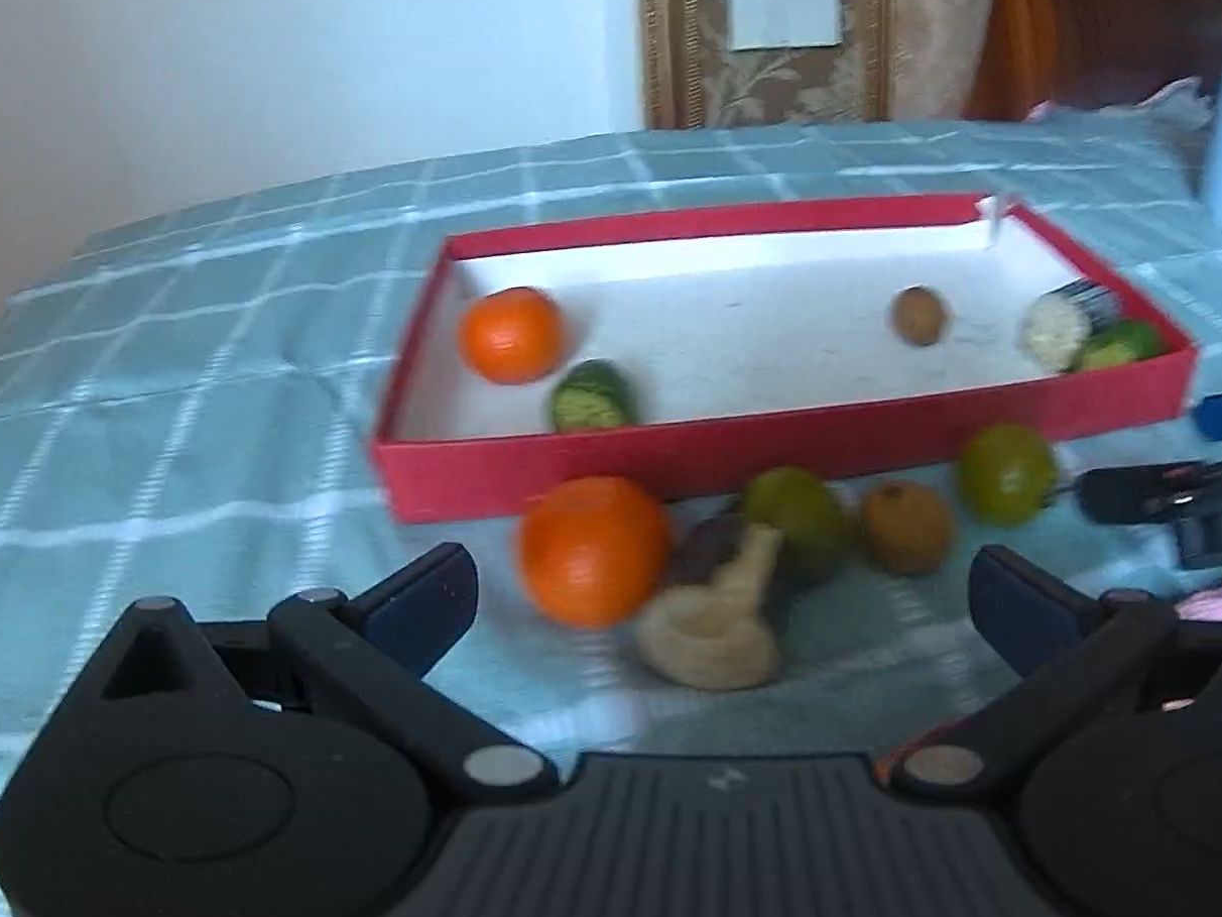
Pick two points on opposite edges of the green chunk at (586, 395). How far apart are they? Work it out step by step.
Physical span ≈ 2.8 cm
Endpoints: (550, 399), (633, 390)
Span in pixels = √((633 - 550)² + (399 - 390)²) = 83 px
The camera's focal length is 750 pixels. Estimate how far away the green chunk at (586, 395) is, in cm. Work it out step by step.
Distance = focal length · physical span / span in pixels = 750 · 2.8 / 83 = 25.3 cm
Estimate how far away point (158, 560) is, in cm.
20.5
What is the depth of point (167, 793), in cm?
4.4
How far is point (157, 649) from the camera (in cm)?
7.3
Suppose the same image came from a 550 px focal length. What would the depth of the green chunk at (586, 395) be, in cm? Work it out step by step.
Distance = focal length · physical span / span in pixels = 550 · 2.8 / 83 = 18.6 cm
